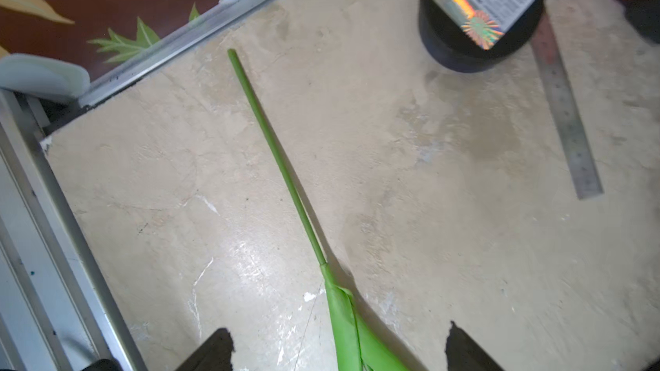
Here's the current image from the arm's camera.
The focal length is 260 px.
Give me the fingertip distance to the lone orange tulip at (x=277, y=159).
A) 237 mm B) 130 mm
B

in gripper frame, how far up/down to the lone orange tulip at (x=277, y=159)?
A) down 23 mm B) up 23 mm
B

